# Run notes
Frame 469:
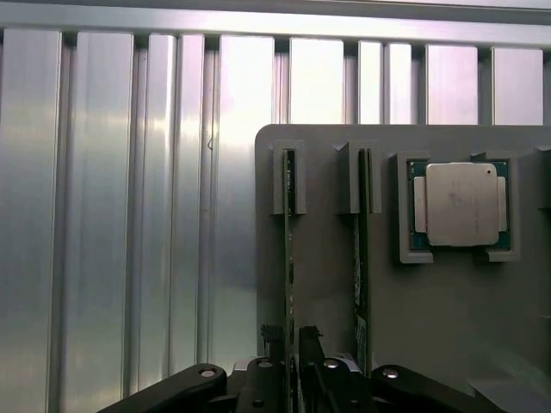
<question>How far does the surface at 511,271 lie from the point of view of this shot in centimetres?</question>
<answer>18.6 centimetres.</answer>
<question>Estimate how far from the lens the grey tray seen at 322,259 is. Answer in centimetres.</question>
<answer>18.1 centimetres.</answer>
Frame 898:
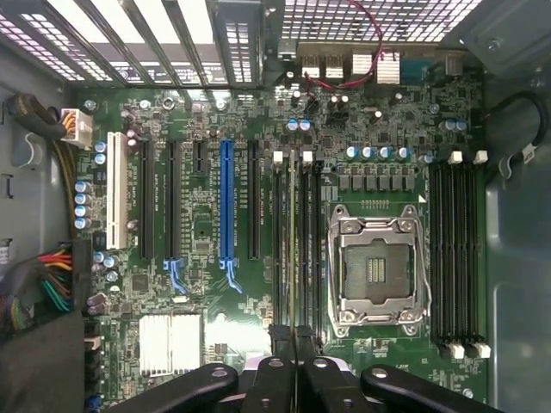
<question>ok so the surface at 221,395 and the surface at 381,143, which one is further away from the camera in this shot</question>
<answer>The surface at 381,143.</answer>
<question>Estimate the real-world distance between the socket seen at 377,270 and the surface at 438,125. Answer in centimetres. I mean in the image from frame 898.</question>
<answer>12.7 centimetres.</answer>
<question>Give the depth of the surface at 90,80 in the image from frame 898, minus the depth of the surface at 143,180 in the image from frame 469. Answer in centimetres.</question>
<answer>6.0 centimetres.</answer>
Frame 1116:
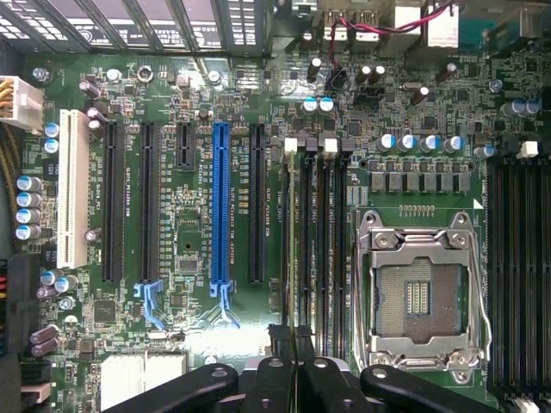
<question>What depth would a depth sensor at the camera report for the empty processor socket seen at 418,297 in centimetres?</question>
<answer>19.9 centimetres.</answer>
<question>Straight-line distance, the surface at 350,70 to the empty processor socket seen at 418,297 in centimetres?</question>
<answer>14.0 centimetres.</answer>
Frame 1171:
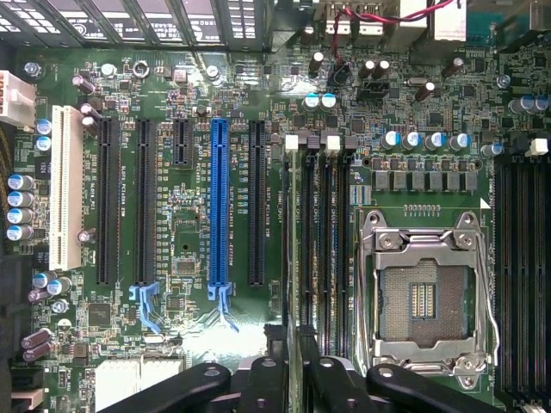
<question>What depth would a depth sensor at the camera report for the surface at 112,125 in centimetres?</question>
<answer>18.1 centimetres.</answer>
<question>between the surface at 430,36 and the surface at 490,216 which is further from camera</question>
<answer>The surface at 490,216.</answer>
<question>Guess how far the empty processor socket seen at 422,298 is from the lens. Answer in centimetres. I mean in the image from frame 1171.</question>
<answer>19.2 centimetres.</answer>
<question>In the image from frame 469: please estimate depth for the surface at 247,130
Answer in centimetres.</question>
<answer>18.9 centimetres.</answer>
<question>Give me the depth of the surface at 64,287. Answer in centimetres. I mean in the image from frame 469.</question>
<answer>18.3 centimetres.</answer>
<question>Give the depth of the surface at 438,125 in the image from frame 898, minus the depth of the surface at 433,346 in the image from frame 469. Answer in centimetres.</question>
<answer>8.9 centimetres.</answer>
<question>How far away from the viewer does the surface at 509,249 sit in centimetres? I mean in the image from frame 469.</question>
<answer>17.6 centimetres.</answer>
